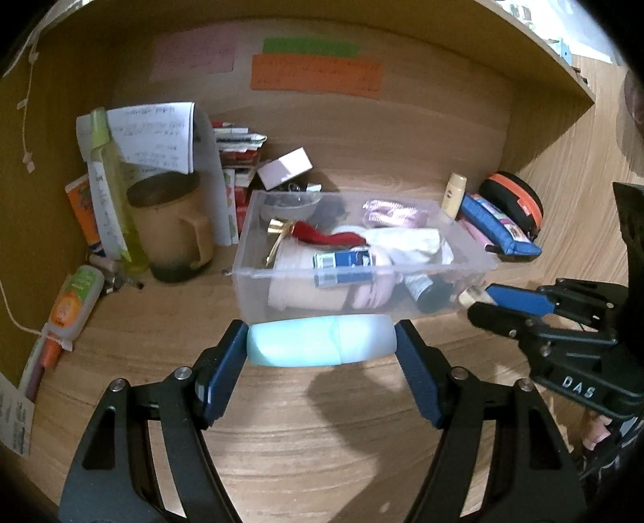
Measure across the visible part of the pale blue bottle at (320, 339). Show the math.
True span ≈ 2.4 cm
Edges: (320, 316), (322, 366)
Span in pixels = √((322 - 320)² + (366 - 316)²) = 50 px
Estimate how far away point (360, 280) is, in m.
0.195
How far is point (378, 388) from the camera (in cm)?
18.2
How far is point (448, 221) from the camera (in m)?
0.295
